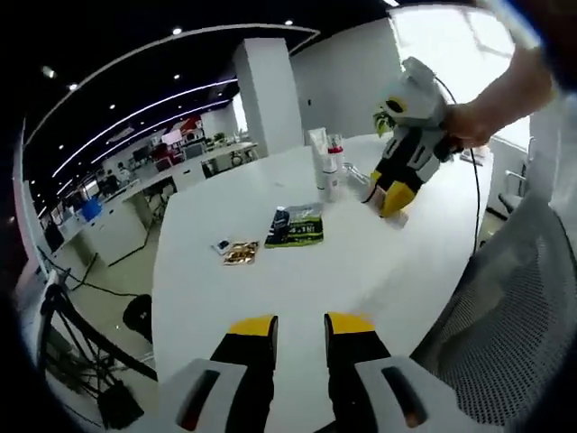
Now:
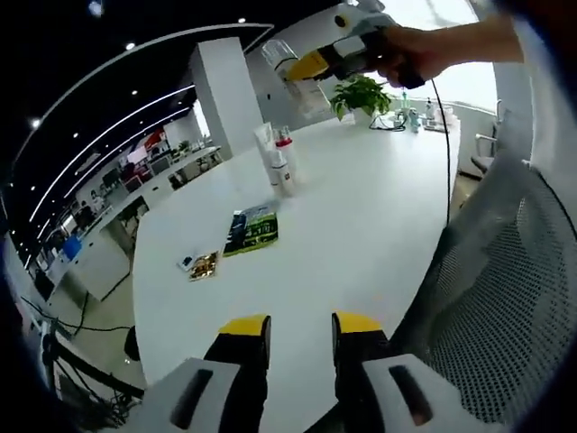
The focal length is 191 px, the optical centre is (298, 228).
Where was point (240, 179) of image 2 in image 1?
[281, 177]
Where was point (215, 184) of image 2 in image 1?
[254, 178]
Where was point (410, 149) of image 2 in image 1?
[445, 176]
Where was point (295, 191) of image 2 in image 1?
[340, 198]
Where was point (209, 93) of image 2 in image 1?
[252, 89]
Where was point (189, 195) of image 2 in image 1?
[226, 183]
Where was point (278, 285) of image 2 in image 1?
[320, 282]
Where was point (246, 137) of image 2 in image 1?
[285, 138]
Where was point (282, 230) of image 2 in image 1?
[326, 232]
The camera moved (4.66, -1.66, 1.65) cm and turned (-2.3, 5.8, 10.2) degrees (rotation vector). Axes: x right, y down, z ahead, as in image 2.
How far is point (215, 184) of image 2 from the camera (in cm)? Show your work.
Same point in image 1: (254, 178)
Lens distortion: too large to triangulate
Estimated depth ≈ 74.2 cm
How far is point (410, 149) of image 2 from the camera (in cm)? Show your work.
Same point in image 1: (445, 176)
Lens distortion: too large to triangulate
Estimated depth ≈ 56.5 cm
